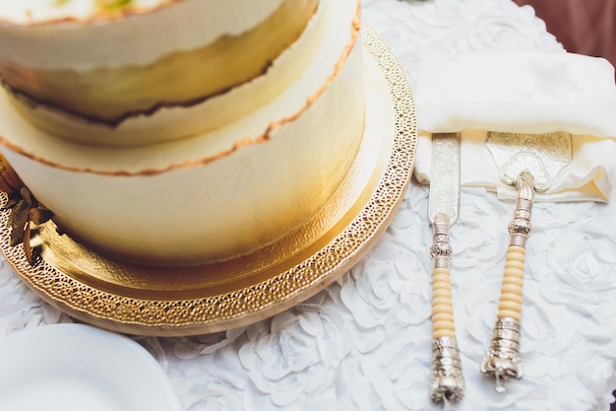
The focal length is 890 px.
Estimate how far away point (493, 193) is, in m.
0.721
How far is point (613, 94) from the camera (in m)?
0.745
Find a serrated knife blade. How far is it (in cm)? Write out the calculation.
Position in the image: (445, 176)
Endpoints: (446, 133), (449, 222)
Apparent size = sqrt((449 - 446)**2 + (222 - 133)**2) = 89 px
Actual size ~ 7.2 cm
Distance from the camera = focal length * actual size / apparent size = 890 * 7.2 / 89 = 72.0 cm
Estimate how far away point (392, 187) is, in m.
0.697
